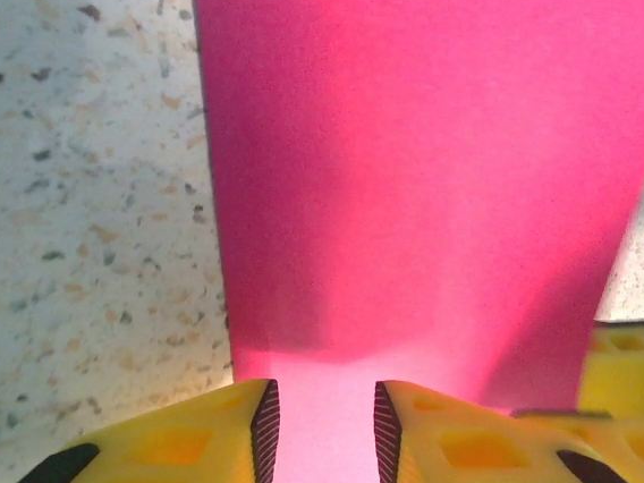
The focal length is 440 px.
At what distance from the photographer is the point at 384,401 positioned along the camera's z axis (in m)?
0.084

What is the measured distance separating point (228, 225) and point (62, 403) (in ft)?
0.142

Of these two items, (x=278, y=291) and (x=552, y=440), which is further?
(x=278, y=291)

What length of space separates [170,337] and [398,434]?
0.046 metres

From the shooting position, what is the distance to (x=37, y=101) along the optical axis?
61 mm

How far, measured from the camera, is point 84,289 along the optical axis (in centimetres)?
7.4

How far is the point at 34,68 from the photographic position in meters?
0.060

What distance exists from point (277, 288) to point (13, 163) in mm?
52

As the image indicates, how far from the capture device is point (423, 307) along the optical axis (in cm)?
11.0

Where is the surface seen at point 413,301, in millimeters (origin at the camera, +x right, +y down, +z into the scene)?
(22, 15, 109)

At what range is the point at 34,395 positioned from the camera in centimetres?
7.5

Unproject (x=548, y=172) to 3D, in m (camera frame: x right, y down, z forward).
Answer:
(0.054, -0.016, 0.105)

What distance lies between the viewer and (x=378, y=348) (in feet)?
0.363

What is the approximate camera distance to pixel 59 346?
0.075 meters

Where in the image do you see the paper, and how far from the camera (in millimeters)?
(412,170), 95 millimeters

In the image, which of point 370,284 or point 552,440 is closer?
point 552,440
